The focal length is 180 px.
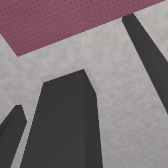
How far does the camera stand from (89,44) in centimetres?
129.0

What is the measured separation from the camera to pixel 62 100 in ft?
4.01

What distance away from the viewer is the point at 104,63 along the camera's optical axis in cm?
139.0

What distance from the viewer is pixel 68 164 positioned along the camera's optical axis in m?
0.85

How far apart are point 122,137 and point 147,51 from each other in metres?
1.47

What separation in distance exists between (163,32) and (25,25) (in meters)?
1.11

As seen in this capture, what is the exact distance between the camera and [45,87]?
4.710ft

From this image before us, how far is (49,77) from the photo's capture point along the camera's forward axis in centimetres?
146.9

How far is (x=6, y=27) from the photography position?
0.40 meters

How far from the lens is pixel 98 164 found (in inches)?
39.61

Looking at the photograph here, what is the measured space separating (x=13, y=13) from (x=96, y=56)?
100.7 centimetres

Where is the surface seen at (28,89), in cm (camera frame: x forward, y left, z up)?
(155.2, 47.2, -4.7)

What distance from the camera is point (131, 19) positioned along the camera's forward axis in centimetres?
104.2

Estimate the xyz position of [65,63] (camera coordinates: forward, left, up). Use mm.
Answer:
(1391, 140, 156)

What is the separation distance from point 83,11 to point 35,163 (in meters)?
0.82

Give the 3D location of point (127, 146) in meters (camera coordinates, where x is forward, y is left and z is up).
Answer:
(2.113, -0.520, -0.734)
